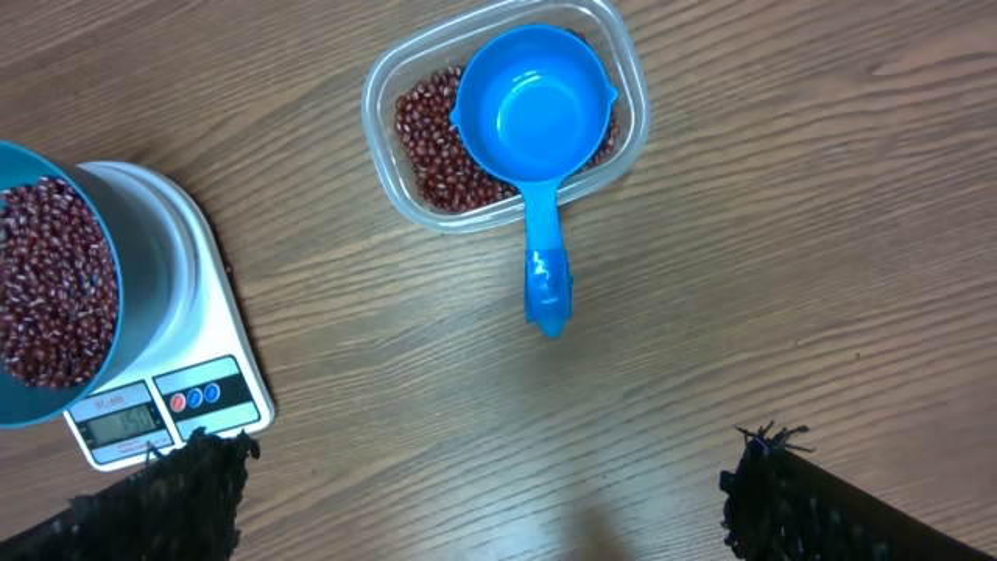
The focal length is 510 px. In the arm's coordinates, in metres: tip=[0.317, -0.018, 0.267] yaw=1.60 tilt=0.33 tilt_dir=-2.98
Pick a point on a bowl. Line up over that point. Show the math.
Bowl: pixel (441, 47)
Going straight down, the gripper lands at: (513, 289)
Gap right in the image ≈ -0.043 m
Gap up in the image ≈ 0.149 m
Image right, in the arm's axes = (cos(yaw), sin(yaw)) = (cos(1.60), sin(1.60)) = (-0.029, 1.000)
Image up, in the arm's axes = (-sin(yaw), cos(yaw)) = (-1.000, -0.029)
Move = gap right × image right + gap up × image up = -0.043 × (-0.029, 1.000) + 0.149 × (-1.000, -0.029) = (-0.148, -0.047) m
Target = tip + move = (0.317, -0.018) + (-0.148, -0.047) = (0.169, -0.065) m
Distance to move = √((-0.148)² + (-0.047)²) = 0.155 m
Lined up already (within 0.02 m)? 0.155 ≥ 0.02, so no
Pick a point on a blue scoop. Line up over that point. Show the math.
Blue scoop: pixel (538, 92)
Going straight down, the gripper lands at: (513, 289)
Gap right in the image ≈ 0.015 m
Gap up in the image ≈ 0.131 m
Image right, in the arm's axes = (cos(yaw), sin(yaw)) = (cos(1.60), sin(1.60)) = (-0.029, 1.000)
Image up, in the arm's axes = (-sin(yaw), cos(yaw)) = (-1.000, -0.029)
Move = gap right × image right + gap up × image up = 0.015 × (-0.029, 1.000) + 0.131 × (-1.000, -0.029) = (-0.131, 0.011) m
Target = tip + move = (0.317, -0.018) + (-0.131, 0.011) = (0.186, -0.007) m
Distance to move = √((-0.131)² + 0.011²) = 0.131 m
Lined up already (within 0.02 m)? 0.131 ≥ 0.02, so no
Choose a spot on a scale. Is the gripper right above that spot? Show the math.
Scale: pixel (189, 387)
Going straight down, the gripper lands at: (513, 289)
Gap right in the image ≈ -0.239 m
Gap up in the image ≈ -0.075 m
Image right, in the arm's axes = (cos(yaw), sin(yaw)) = (cos(1.60), sin(1.60)) = (-0.029, 1.000)
Image up, in the arm's axes = (-sin(yaw), cos(yaw)) = (-1.000, -0.029)
Move = gap right × image right + gap up × image up = -0.239 × (-0.029, 1.000) + (-0.075) × (-1.000, -0.029) = (0.082, -0.237) m
Target = tip + move = (0.317, -0.018) + (0.082, -0.237) = (0.399, -0.255) m
Distance to move = √(0.082² + (-0.237)²) = 0.251 m
Lined up (within 0.02 m)? 0.251 ≥ 0.02, so no
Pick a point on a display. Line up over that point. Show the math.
Display: pixel (126, 423)
Going straight down, the gripper lands at: (513, 289)
Gap right in the image ≈ -0.292 m
Gap up in the image ≈ -0.106 m
Image right, in the arm's axes = (cos(yaw), sin(yaw)) = (cos(1.60), sin(1.60)) = (-0.029, 1.000)
Image up, in the arm's axes = (-sin(yaw), cos(yaw)) = (-1.000, -0.029)
Move = gap right × image right + gap up × image up = -0.292 × (-0.029, 1.000) + (-0.106) × (-1.000, -0.029) = (0.114, -0.289) m
Target = tip + move = (0.317, -0.018) + (0.114, -0.289) = (0.431, -0.307) m
Distance to move = √(0.114² + (-0.289)²) = 0.311 m
Lined up already (within 0.02 m)? 0.311 ≥ 0.02, so no
